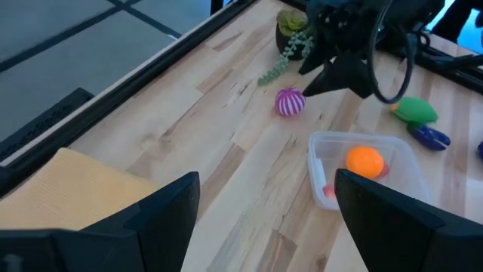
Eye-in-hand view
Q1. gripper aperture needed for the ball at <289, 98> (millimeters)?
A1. 53 millimeters

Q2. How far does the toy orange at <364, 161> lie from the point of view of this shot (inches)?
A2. 14.7 inches

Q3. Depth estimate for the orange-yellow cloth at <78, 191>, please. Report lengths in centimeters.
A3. 29.8 centimeters

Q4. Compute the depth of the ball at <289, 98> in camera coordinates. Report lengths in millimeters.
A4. 425 millimeters

